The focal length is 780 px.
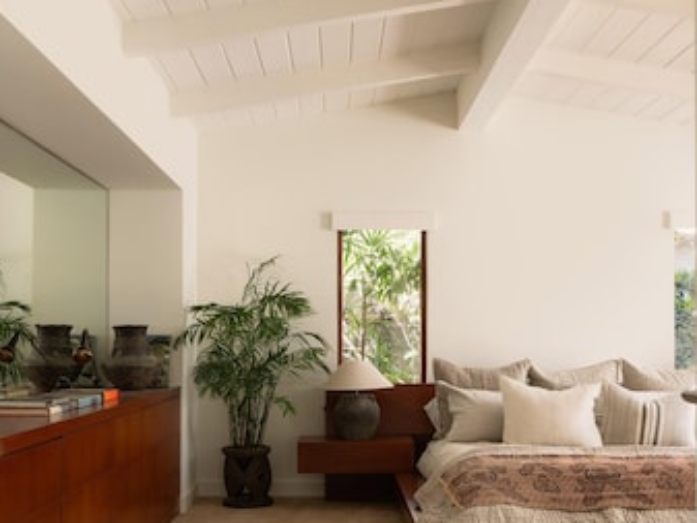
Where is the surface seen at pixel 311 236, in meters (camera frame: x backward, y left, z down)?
(-5.50, 0.26, -0.16)

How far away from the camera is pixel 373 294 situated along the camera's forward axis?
221 inches

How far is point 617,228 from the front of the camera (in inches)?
223

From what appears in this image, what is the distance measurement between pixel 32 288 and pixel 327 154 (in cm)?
245

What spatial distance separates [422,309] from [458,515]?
2403 millimetres

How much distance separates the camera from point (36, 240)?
3851 mm

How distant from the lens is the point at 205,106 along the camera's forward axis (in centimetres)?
469

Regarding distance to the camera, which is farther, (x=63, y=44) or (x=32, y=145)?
(x=32, y=145)

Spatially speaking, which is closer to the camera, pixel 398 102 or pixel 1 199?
pixel 1 199

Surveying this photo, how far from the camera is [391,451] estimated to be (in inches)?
192

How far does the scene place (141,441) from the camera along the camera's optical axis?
12.8 ft

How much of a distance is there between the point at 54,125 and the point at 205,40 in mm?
778

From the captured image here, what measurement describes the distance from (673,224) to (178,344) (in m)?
3.57

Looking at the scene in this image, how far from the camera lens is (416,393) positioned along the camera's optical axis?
5241 millimetres

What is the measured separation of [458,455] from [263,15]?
2335 millimetres

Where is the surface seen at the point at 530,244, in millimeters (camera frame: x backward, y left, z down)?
(-5617, -1297, -109)

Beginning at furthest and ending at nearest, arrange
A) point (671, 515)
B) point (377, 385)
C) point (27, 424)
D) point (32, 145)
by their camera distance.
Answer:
point (377, 385) > point (32, 145) > point (671, 515) > point (27, 424)

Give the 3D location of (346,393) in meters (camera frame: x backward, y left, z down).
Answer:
(-5.04, 0.01, 0.87)

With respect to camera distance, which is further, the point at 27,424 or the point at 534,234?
the point at 534,234

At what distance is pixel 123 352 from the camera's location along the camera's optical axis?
173 inches

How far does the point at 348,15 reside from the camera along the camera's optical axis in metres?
3.67

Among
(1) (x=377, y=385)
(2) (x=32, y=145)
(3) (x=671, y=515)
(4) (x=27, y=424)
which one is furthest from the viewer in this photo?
(1) (x=377, y=385)

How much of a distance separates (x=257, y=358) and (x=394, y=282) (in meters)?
1.14
